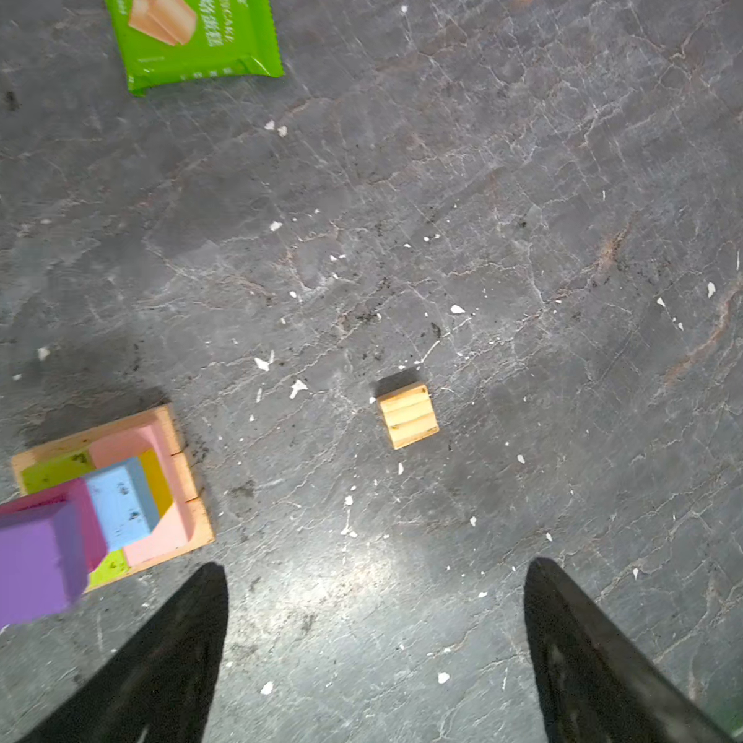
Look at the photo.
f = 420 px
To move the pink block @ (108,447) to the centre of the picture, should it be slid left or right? right
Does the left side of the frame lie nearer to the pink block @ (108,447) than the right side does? yes
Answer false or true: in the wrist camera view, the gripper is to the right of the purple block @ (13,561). true
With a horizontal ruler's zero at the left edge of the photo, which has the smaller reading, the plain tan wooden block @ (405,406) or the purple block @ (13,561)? the purple block
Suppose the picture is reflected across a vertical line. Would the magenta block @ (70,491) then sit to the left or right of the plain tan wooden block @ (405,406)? right
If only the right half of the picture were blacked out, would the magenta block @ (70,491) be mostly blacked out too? no
